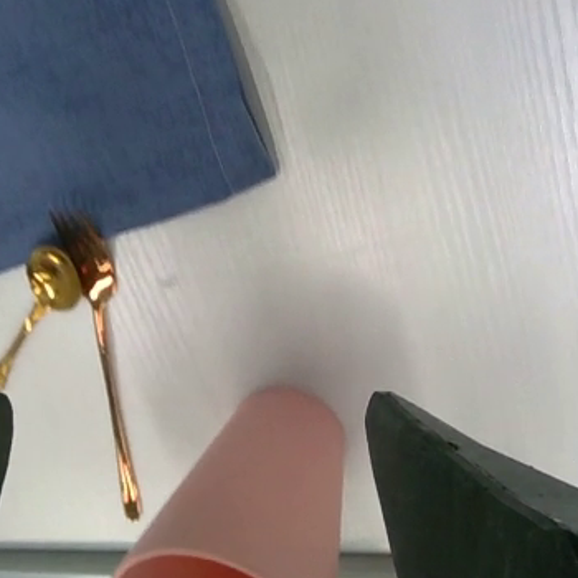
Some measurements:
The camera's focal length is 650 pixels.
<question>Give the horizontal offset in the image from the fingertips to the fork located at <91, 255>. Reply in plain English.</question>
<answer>Probably 5.2cm left.</answer>
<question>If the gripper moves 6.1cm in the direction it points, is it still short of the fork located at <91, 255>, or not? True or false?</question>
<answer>True.</answer>
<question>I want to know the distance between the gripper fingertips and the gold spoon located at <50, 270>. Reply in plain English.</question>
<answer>I'd put it at 19.9cm.</answer>
